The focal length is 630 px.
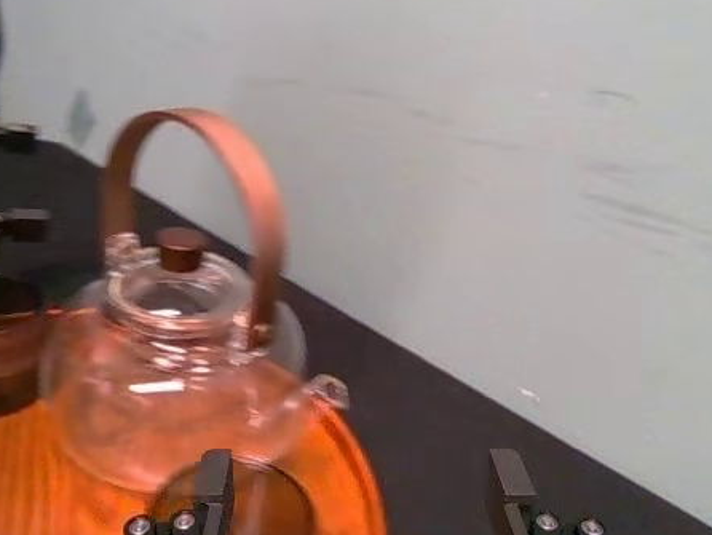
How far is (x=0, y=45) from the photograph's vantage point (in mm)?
904

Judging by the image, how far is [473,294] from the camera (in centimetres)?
46.1

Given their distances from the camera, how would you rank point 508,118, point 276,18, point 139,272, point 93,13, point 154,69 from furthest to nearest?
point 93,13 → point 154,69 → point 276,18 → point 508,118 → point 139,272

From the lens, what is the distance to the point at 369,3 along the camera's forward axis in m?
0.47

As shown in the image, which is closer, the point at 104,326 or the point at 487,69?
the point at 104,326

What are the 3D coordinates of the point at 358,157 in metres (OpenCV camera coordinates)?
(0.002, -0.088, 0.508)

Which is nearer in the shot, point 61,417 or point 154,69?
point 61,417

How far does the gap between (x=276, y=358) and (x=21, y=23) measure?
76.8 cm

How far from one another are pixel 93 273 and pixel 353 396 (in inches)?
10.01

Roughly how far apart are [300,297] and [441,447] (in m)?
0.21

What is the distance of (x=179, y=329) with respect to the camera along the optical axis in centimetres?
30.1

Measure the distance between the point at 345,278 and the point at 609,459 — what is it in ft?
0.81

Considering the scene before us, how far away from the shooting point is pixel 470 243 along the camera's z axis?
1.492 feet

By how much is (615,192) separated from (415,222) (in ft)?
0.49

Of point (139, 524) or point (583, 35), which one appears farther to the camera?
point (583, 35)

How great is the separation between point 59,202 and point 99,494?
42.6 cm

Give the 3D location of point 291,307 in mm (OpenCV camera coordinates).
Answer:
(-55, 34, 536)

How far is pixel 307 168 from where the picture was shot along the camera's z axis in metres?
0.55

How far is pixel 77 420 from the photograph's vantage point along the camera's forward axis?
0.30 metres

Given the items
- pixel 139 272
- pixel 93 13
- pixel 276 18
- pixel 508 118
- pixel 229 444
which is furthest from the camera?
pixel 93 13

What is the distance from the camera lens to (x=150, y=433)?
0.30 m

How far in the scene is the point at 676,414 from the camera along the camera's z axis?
384mm

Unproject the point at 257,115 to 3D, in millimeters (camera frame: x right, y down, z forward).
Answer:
(-90, -139, 575)
